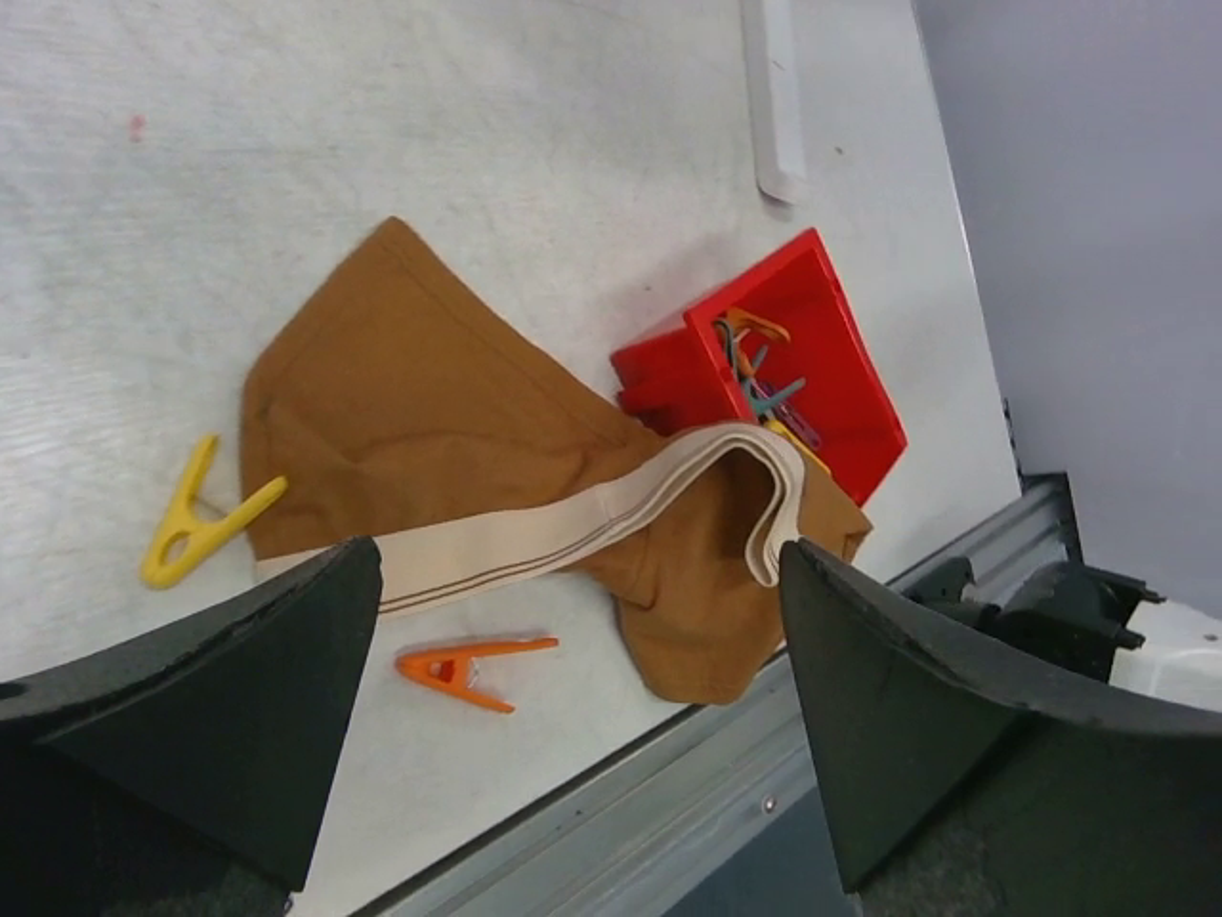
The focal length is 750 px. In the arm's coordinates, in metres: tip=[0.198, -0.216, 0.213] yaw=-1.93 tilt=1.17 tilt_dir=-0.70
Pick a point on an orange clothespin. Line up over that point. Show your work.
Orange clothespin: at (443, 669)
Where the gripper would land: (300, 571)
Gap right in the picture ≈ 0.064 m
Gap up in the picture ≈ -0.042 m
Picture right, in the arm's axes = (cos(yaw), sin(yaw)) = (cos(-1.93), sin(-1.93)) = (-0.352, -0.936)
Picture up, in the arm's axes = (-sin(yaw), cos(yaw)) = (0.936, -0.352)
Move = gap right * picture right + gap up * picture up = 0.064 * (-0.352, -0.936) + (-0.042) * (0.936, -0.352) = (-0.062, -0.045) m
Target = tip + move = (0.198, -0.216) + (-0.062, -0.045) = (0.136, -0.261) m
Distance to move = sqrt((-0.062)^2 + (-0.045)^2) = 0.077 m
Already lined up (within 0.02 m)? 0.077 >= 0.02, so no
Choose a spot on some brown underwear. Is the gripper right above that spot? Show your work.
Brown underwear: at (405, 411)
Where the gripper would land: (300, 571)
Gap right in the picture ≈ 0.039 m
Gap up in the picture ≈ 0.071 m
Picture right, in the arm's axes = (cos(yaw), sin(yaw)) = (cos(-1.93), sin(-1.93)) = (-0.352, -0.936)
Picture up, in the arm's axes = (-sin(yaw), cos(yaw)) = (0.936, -0.352)
Move = gap right * picture right + gap up * picture up = 0.039 * (-0.352, -0.936) + 0.071 * (0.936, -0.352) = (0.053, -0.061) m
Target = tip + move = (0.198, -0.216) + (0.053, -0.061) = (0.251, -0.277) m
Distance to move = sqrt(0.053^2 + (-0.061)^2) = 0.081 m
Lined up (within 0.02 m)? 0.081 >= 0.02, so no
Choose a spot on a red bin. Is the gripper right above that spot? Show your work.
Red bin: at (676, 373)
Where the gripper would land: (300, 571)
Gap right in the picture ≈ 0.160 m
Gap up in the picture ≈ 0.101 m
Picture right, in the arm's axes = (cos(yaw), sin(yaw)) = (cos(-1.93), sin(-1.93)) = (-0.352, -0.936)
Picture up, in the arm's axes = (-sin(yaw), cos(yaw)) = (0.936, -0.352)
Move = gap right * picture right + gap up * picture up = 0.160 * (-0.352, -0.936) + 0.101 * (0.936, -0.352) = (0.038, -0.185) m
Target = tip + move = (0.198, -0.216) + (0.038, -0.185) = (0.236, -0.401) m
Distance to move = sqrt(0.038^2 + (-0.185)^2) = 0.189 m
Lined up (within 0.02 m)? 0.189 >= 0.02, so no
